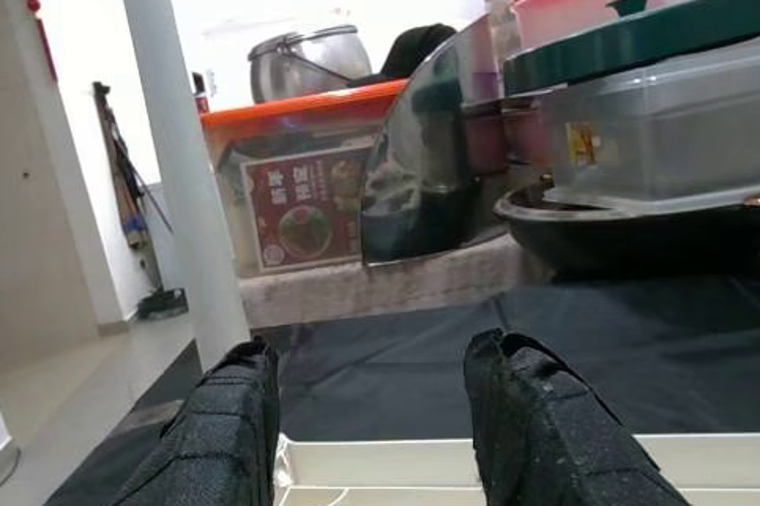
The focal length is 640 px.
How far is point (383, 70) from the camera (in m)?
1.18
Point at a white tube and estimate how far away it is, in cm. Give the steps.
Position in the image: (186, 174)
Endpoints: (155, 145), (201, 135)
Size in pixels = sqrt((201 - 155)^2 + (145 - 135)^2) = 47 px
Real size ≈ 2.8 cm
Distance = focal length * real size / size in pixels = 640 * 2.8 / 47 = 38.1 cm
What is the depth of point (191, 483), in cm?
6.7
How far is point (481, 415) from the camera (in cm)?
9.7
